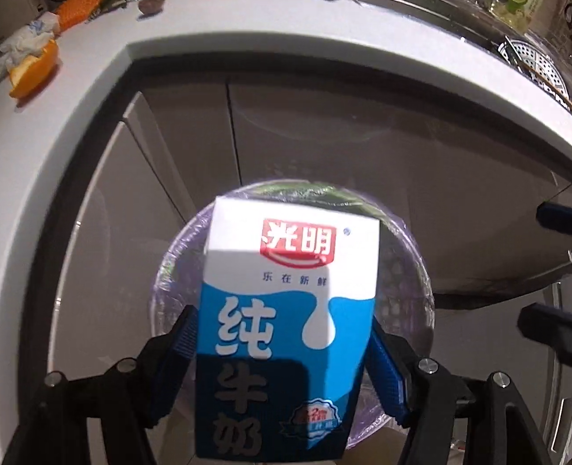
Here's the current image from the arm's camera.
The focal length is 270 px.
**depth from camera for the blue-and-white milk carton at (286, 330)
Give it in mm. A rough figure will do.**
~84 millimetres

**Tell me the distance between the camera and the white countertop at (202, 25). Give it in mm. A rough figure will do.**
~145 millimetres

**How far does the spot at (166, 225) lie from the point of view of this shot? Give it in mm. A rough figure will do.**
~297 millimetres

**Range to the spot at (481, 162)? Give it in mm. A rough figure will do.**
~234 millimetres

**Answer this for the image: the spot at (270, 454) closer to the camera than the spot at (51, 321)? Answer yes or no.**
yes

